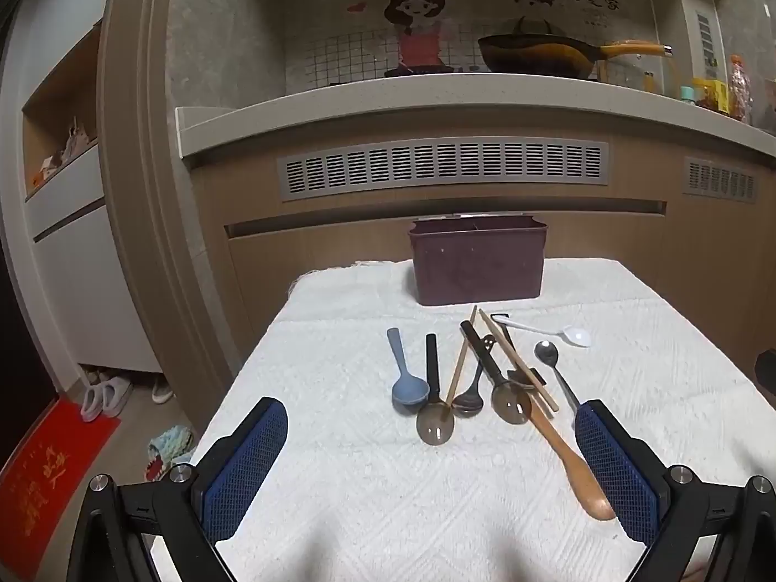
toward the wok, the camera-relative depth direction for the metal spoon at (x=510, y=400): farther
Moving the blue spoon at (x=411, y=390) over to the white spoon at (x=571, y=335) requires a horizontal shift in the frame to the right.
Answer: to be horizontally centred in the photo, the wok moves left.
